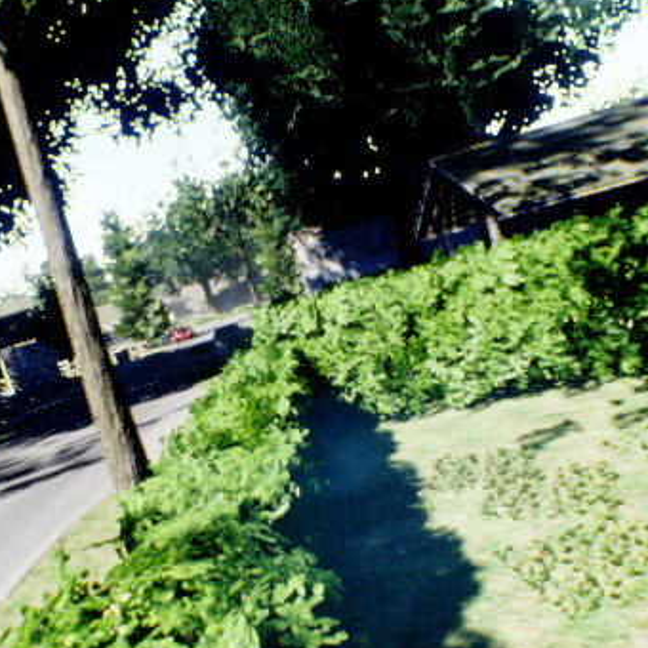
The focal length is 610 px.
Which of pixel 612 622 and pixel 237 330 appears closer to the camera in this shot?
pixel 612 622

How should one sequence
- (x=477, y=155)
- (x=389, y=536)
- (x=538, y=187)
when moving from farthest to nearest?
(x=477, y=155) → (x=538, y=187) → (x=389, y=536)

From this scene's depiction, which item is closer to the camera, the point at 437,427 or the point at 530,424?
the point at 530,424

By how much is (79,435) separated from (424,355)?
15181mm

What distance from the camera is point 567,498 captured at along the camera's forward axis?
749 centimetres

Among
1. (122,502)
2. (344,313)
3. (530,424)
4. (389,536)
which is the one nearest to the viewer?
(122,502)

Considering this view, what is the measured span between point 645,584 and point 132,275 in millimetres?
66867

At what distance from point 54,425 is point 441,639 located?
25.3 meters

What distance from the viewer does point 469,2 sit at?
37.1 m

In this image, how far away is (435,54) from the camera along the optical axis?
1614 inches

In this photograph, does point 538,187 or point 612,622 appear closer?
point 612,622

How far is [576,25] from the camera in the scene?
134 ft

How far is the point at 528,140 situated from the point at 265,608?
1917cm

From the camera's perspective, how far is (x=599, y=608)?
5.26 meters

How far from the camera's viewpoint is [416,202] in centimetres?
6067

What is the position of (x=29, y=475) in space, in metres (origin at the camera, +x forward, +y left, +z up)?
(17.09, 8.70, -4.51)

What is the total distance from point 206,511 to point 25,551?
28.5 feet

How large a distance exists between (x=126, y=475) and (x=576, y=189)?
12.1 m

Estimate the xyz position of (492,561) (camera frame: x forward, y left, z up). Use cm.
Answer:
(644, -180, -257)

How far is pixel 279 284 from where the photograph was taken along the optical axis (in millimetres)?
78902

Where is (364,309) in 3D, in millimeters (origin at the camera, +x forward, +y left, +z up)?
(12481, -797, 225)

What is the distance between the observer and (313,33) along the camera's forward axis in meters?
37.5

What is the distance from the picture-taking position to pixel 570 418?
10352 millimetres
